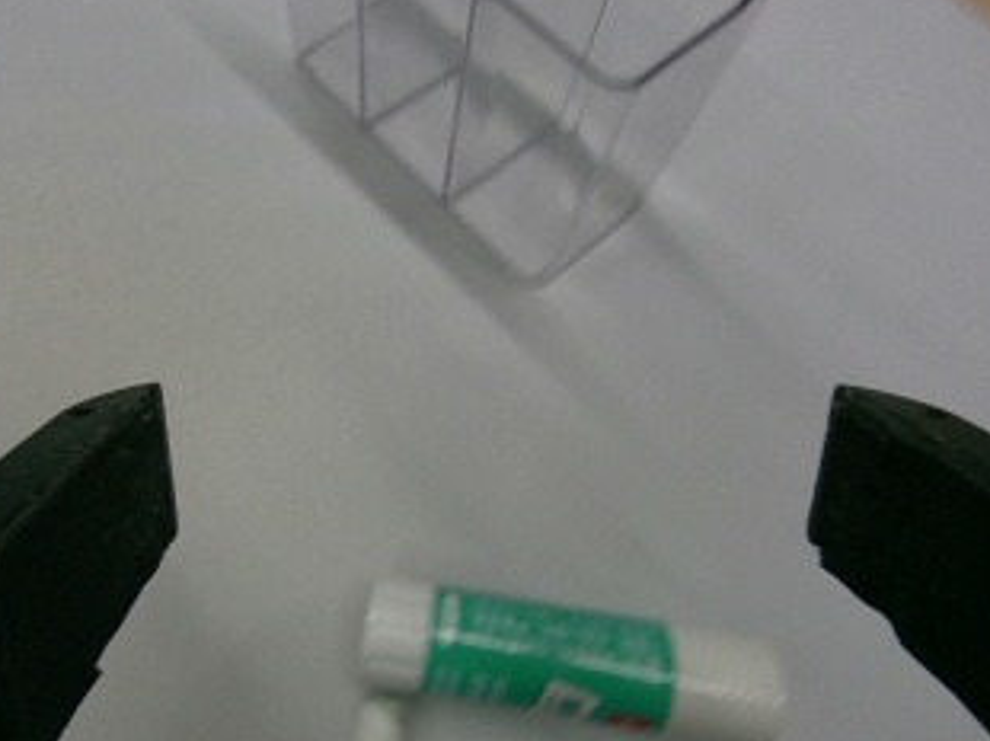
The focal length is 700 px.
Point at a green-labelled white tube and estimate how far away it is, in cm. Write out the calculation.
Position in the image: (633, 675)
Opposite edges: (364, 629), (783, 700)
Size in the image = √((783 − 364)² + (700 − 629)²) = 425 px
True size ≈ 9.7 cm
Distance from the camera = focal length × true size ÷ size in the image = 700 × 9.7 ÷ 425 = 16.0 cm
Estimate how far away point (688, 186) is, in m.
0.244
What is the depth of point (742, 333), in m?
0.223
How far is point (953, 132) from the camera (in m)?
0.263
